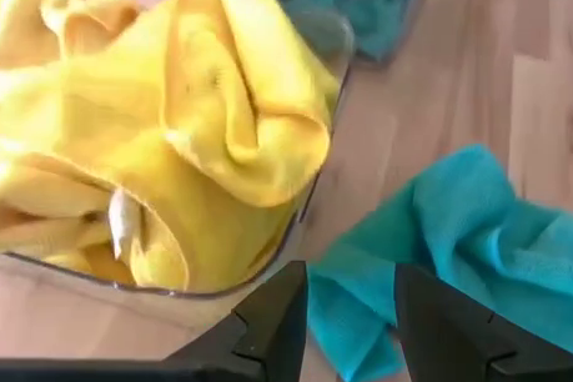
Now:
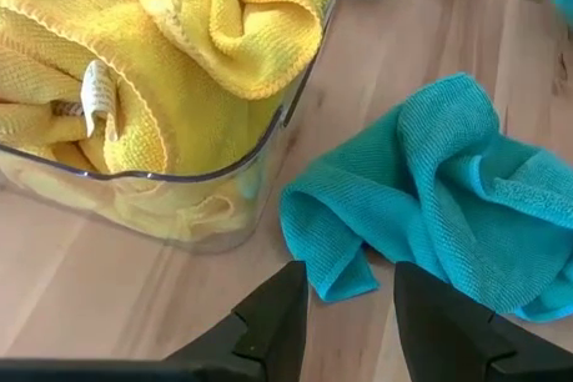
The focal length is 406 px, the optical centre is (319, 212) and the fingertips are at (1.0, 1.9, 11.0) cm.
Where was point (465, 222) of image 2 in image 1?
[491, 300]
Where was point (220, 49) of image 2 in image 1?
[236, 161]
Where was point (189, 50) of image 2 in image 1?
[207, 171]
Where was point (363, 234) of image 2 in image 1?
[385, 315]
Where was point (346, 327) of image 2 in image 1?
out of view
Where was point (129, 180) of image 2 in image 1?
[154, 296]
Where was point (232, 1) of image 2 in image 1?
[247, 113]
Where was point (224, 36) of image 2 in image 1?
[240, 148]
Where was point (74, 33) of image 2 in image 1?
[102, 170]
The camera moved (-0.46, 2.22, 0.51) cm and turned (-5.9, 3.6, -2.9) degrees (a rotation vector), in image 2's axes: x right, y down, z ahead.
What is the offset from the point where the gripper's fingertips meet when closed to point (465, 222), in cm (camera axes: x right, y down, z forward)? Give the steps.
Same point in image 1: (491, 300)
Lens distortion: small
With the camera's turn undone = (491, 300) rotated by (5.9, -3.6, 2.9) degrees = (456, 263)
Disparity in y = 263 − 222 = 41 px
Pixels from centre = 263 − 212 = 51 px
Depth = (focal length × move down − pixels from centre × move ahead) / disparity = (406 × 2.22 − 51 × 0.51) / 41 = (901.32 − 26.01) / 41 = 875.31 / 41 = 21.3 cm
Right of the camera = (x − centre x) × depth / focal length = (465 − 319) × 21.3 / 406 = 7.7 cm
Down from the camera = (y − centre y) × depth / focal length = (222 − 212) × 21.3 / 406 = 0.5 cm
Offset = (right, down, depth) − fingertips = (7.7, 0.5, 21.3) − (1.0, 1.9, 11.0) = (6.7, -1.4, 10.3) cm
Between the fingers? no
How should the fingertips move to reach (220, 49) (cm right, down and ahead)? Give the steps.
Same point in image 1: (236, 161)
Lens distortion: small
With the camera's turn undone = (236, 161) rotated by (5.9, -3.6, 2.9) degrees = (211, 112)
Disparity in y = 112 − 49 = 63 px
Pixels from centre = 112 − 212 = -100 px
Depth = (focal length × move down − pixels from centre × move ahead) / disparity = (406 × 2.22 − (-100) × 0.51) / 63 = (901.32 − (-51)) / 63 = 952.32 / 63 = 15.1 cm
Right of the camera = (x − centre x) × depth / focal length = (220 − 319) × 15.1 / 406 = -3.7 cm
Down from the camera = (y − centre y) × depth / focal length = (49 − 212) × 15.1 / 406 = -6.1 cm
Offset = (right, down, depth) − fingertips = (-3.7, -6.1, 15.1) − (1.0, 1.9, 11.0) = (-4.7, -8.0, 4.1) cm
Between the fingers? no
